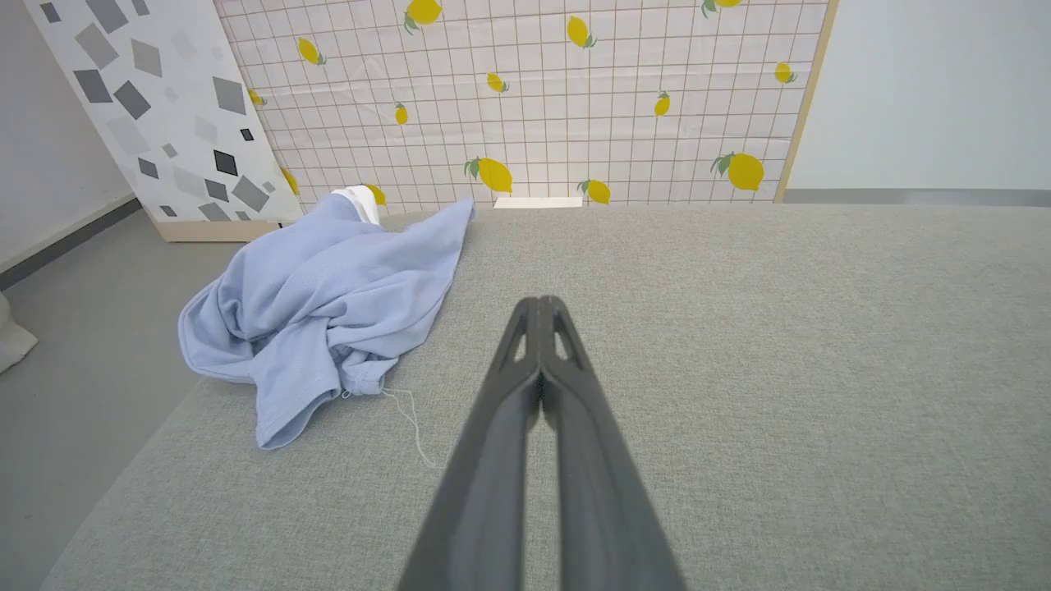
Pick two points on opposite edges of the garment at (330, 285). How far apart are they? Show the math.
Real size ≈ 13.6 cm
Edges: (281, 229), (396, 359)
Size in the image = sqrt((396 - 281)^2 + (359 - 229)^2) = 174 px
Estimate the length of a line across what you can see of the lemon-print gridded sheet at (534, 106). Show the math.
Real size ≈ 123.8 cm
Edges: (256, 106), (800, 106)
Size in the image = 800 - 256 = 544 px
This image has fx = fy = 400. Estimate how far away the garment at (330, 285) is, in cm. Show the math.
Distance = focal length * real size / size in the image = 400 * 13.6 / 174 = 31.3 cm
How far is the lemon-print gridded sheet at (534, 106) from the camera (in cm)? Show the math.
Distance = focal length * real size / size in the image = 400 * 123.8 / 544 = 91.0 cm
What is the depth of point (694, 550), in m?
0.191
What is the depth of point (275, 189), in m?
1.087
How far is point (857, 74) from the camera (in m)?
0.905
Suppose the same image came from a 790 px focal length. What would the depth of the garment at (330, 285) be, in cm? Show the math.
Distance = focal length * real size / size in the image = 790 * 13.6 / 174 = 61.7 cm
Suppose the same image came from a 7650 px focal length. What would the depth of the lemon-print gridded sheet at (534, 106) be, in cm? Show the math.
Distance = focal length * real size / size in the image = 7650 * 123.8 / 544 = 1740.9 cm
